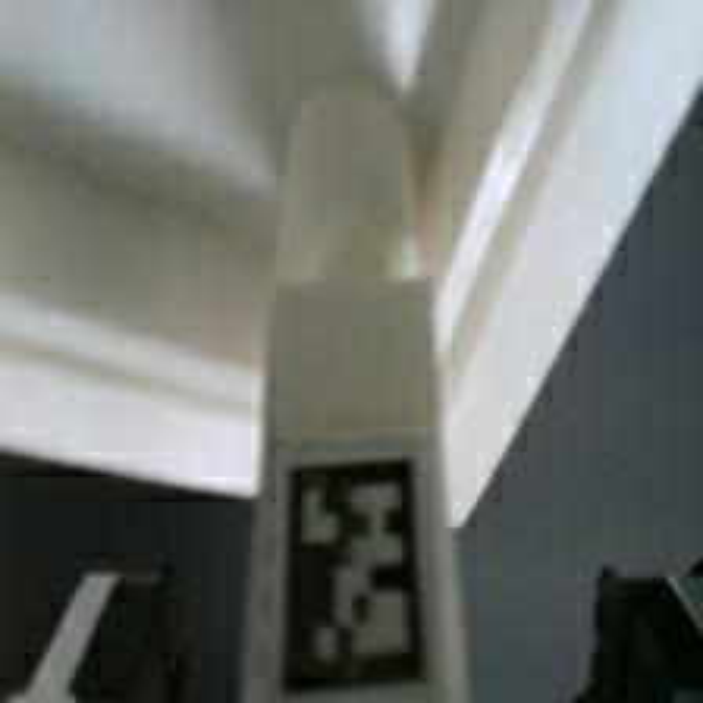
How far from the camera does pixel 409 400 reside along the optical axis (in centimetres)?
7.6

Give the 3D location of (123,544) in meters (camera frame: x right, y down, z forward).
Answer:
(-0.096, 0.046, 0.206)

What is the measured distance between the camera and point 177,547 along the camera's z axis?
0.685 feet

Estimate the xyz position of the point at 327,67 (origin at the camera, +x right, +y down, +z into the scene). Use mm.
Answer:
(-7, -36, 113)

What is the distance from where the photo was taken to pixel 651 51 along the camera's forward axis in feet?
0.277

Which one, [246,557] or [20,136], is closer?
[20,136]

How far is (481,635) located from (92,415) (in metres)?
0.204

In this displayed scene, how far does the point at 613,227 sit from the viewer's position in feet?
0.334

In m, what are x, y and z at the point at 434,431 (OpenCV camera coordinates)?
(0.012, 0.007, 0.073)

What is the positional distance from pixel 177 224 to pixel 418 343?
73mm

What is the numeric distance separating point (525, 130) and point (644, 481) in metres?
0.149

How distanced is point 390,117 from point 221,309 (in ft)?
0.162

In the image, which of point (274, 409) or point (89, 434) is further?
point (89, 434)

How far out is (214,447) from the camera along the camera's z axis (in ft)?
0.425

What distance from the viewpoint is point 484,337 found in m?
0.116

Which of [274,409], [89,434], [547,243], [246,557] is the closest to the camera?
[274,409]

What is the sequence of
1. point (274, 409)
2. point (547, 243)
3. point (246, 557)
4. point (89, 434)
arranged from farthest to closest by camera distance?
point (246, 557), point (89, 434), point (547, 243), point (274, 409)

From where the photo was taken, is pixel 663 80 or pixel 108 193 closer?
pixel 663 80

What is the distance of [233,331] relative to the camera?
0.124 meters

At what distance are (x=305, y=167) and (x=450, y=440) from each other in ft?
0.189

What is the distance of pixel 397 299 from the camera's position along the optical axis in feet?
0.293

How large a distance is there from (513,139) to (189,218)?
0.269ft

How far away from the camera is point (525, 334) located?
0.115 m
